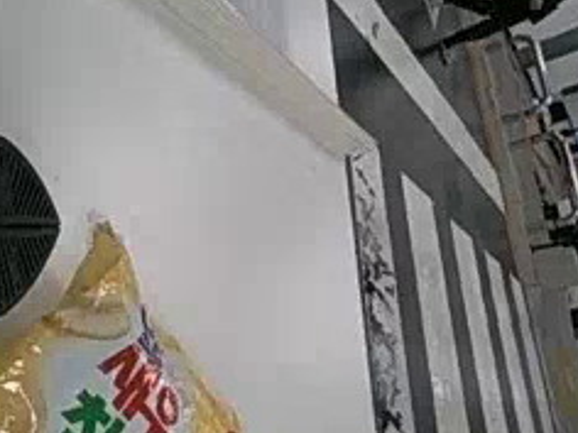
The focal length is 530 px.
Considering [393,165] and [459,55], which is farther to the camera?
[459,55]

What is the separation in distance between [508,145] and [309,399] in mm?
6892

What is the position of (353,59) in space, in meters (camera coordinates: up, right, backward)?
(0.924, 0.369, -3.223)

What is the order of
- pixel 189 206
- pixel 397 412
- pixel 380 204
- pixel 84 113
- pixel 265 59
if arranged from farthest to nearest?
pixel 380 204, pixel 397 412, pixel 265 59, pixel 189 206, pixel 84 113

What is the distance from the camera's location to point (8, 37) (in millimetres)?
286

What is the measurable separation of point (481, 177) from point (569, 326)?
3.07 metres

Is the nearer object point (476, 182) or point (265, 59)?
point (265, 59)

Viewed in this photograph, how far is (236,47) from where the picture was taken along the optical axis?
0.46 m

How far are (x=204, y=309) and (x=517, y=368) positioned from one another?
504.9 centimetres

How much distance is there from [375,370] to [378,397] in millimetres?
114

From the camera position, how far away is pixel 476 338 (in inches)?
154.20

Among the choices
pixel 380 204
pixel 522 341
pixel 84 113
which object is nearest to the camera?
pixel 84 113

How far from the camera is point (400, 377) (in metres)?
2.60

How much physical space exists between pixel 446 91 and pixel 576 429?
3.96m

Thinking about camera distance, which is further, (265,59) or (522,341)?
(522,341)

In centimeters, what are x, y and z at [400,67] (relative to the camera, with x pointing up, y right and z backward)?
(110.7, 80.5, -409.4)

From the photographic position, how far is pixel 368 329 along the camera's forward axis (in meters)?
2.44

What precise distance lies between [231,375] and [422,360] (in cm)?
273.5

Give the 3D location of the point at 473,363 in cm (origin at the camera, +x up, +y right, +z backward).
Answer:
(-98.2, 121.2, -371.9)

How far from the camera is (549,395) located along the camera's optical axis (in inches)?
225.95

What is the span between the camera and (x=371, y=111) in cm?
324.9

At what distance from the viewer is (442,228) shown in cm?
391.3

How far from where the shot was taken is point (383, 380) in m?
2.44
